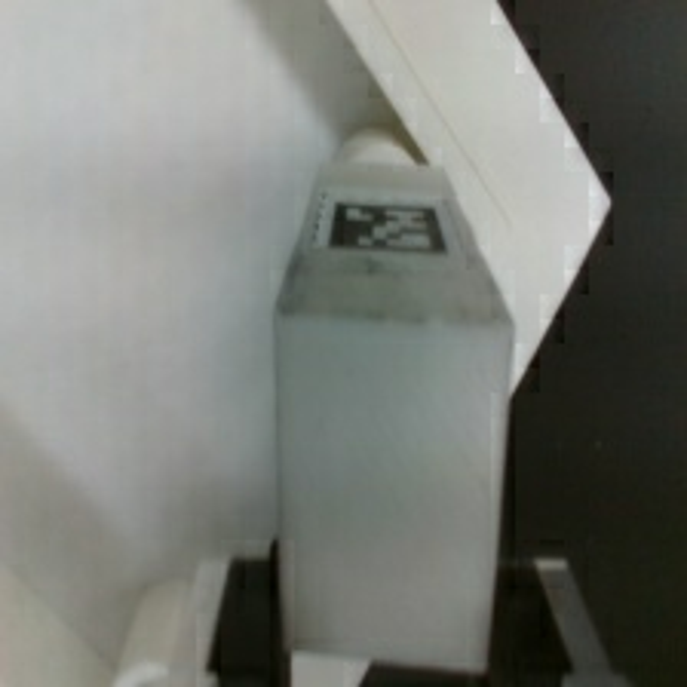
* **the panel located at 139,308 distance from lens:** 6.3 inches.
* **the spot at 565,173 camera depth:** 5.2 inches.
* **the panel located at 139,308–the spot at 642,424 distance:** 7.0 inches.
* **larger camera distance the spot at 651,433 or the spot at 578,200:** The spot at 651,433.
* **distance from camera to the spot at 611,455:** 7.0 inches.
